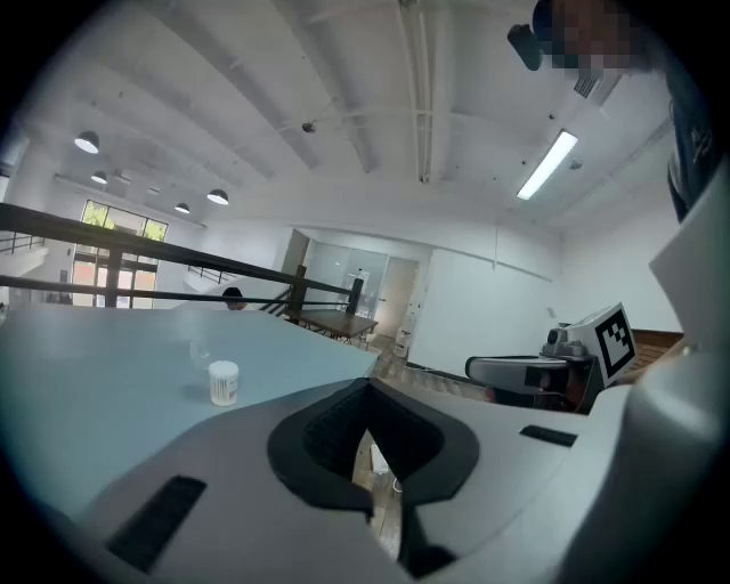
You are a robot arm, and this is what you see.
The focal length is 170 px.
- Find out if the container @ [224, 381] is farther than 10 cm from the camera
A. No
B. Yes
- B
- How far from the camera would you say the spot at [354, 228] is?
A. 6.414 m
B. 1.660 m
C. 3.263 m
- C
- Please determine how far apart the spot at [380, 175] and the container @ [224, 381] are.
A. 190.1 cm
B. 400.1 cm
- B
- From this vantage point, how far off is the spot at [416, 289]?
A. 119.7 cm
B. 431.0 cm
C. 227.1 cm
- B
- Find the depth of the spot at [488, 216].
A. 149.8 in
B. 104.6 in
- B
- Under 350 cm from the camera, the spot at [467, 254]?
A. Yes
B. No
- A
